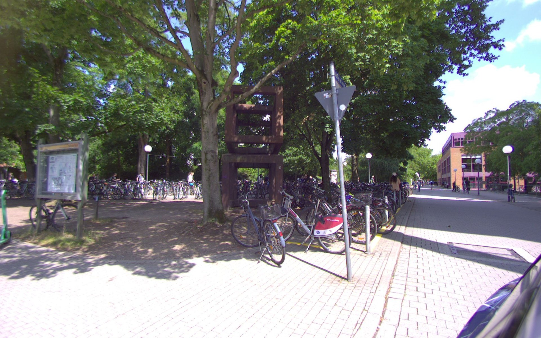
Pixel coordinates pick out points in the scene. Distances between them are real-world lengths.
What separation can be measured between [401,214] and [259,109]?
717cm

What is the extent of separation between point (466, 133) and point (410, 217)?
180ft

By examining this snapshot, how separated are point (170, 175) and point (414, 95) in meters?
32.5

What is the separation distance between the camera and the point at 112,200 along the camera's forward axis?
56.1ft

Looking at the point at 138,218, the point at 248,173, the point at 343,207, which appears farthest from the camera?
the point at 248,173

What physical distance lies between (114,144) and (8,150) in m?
12.1

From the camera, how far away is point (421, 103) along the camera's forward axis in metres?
11.6

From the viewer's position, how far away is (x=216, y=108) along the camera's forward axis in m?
6.68

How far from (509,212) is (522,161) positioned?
25.1 meters

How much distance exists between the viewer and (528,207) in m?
15.0

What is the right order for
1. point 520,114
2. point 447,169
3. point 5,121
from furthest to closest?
point 447,169 > point 520,114 > point 5,121

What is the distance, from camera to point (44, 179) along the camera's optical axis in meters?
6.89

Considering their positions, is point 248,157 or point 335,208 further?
point 248,157

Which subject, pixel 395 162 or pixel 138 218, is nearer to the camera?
pixel 138 218

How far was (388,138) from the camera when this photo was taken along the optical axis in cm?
1244

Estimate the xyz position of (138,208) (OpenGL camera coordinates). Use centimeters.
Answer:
(-589, -186, -1280)

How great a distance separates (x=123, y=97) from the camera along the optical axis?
561 inches

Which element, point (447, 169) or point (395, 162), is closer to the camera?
point (395, 162)

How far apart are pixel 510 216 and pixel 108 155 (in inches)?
1428

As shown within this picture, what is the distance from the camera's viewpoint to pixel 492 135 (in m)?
43.7

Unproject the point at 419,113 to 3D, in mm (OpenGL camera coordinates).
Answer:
(6348, 2095, -11622)

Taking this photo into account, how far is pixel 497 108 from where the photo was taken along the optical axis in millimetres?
46564

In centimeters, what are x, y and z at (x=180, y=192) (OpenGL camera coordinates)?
(-551, -165, -1782)
